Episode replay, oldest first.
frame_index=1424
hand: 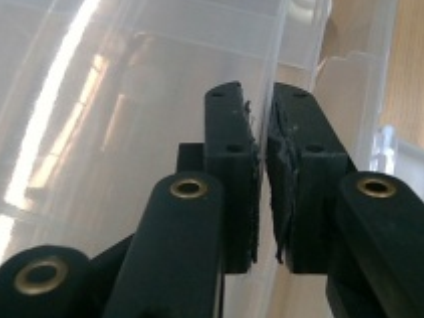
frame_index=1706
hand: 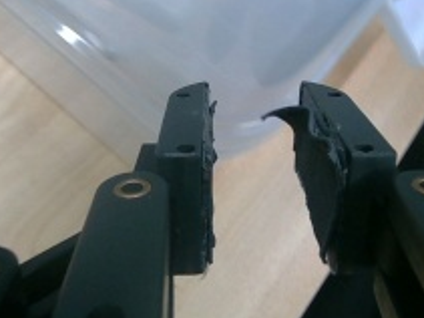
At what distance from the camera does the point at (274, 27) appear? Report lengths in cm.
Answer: 28.2cm
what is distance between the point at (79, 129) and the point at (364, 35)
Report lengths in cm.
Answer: 20.1cm
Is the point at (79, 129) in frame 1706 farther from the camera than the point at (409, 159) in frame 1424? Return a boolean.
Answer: True
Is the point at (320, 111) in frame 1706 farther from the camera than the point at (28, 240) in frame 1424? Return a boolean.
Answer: False
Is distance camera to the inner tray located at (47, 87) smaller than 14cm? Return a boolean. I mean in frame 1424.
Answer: False
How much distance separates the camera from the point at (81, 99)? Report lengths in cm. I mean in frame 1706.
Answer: 23.3cm
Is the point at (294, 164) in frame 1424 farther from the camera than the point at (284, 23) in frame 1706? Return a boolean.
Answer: False
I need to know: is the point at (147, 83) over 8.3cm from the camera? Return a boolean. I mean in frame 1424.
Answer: True
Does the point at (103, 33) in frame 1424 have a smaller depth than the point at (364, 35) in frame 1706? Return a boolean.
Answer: True
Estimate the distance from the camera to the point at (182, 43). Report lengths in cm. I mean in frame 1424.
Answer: 20.5cm
